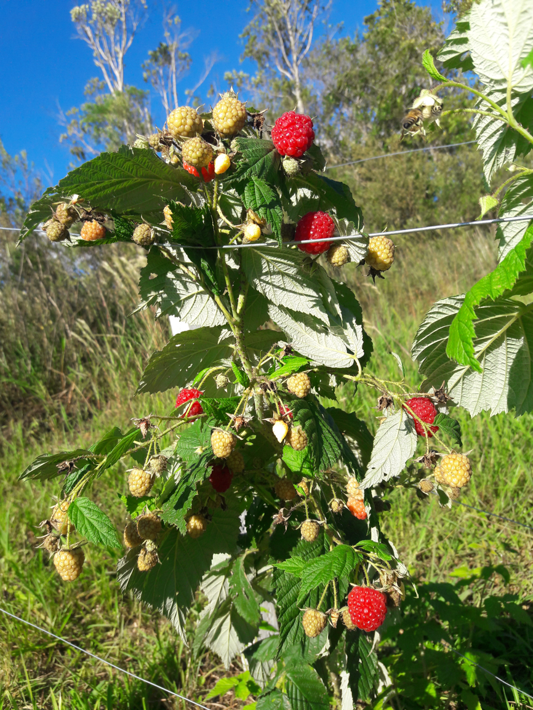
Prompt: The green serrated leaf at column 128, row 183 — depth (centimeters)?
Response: 30.5 centimetres.

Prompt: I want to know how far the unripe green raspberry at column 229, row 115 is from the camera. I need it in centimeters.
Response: 28.7 centimetres or so.

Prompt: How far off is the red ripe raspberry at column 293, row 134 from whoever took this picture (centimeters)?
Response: About 28.7 centimetres from the camera.

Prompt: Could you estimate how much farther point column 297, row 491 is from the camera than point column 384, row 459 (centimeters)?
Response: Point column 297, row 491 sits 5.3 centimetres further back.

